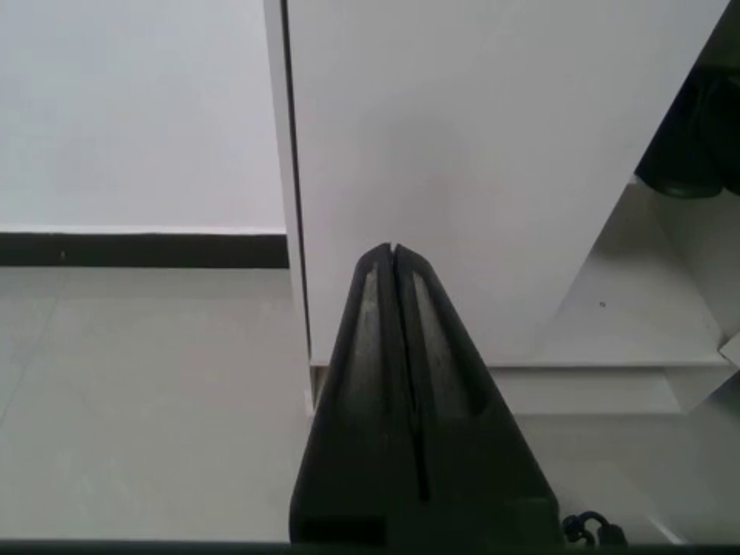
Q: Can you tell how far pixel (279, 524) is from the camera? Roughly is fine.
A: About 0.48 meters.
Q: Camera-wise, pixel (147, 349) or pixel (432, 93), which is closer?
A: Pixel (432, 93).
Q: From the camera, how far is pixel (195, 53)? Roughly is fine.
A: About 0.46 meters.
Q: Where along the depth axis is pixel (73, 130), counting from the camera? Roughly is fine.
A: About 0.51 meters.
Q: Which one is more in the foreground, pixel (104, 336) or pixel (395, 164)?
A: Pixel (395, 164).
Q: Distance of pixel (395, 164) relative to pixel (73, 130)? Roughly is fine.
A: About 0.40 meters.
